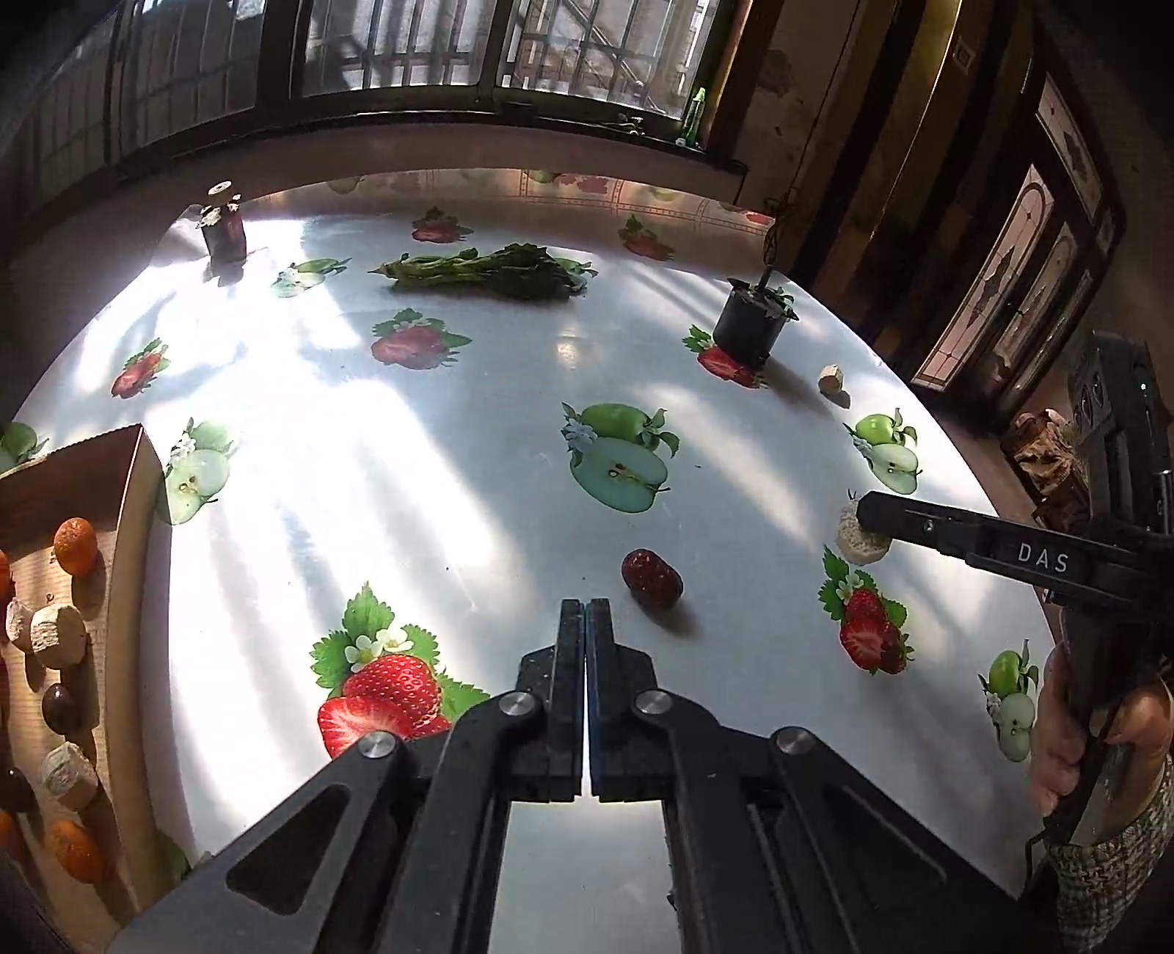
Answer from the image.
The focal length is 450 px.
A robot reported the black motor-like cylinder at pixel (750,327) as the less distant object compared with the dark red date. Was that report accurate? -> no
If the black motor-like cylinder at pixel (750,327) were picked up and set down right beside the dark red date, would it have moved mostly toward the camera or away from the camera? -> toward the camera
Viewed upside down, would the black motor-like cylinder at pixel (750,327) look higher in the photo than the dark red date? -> no
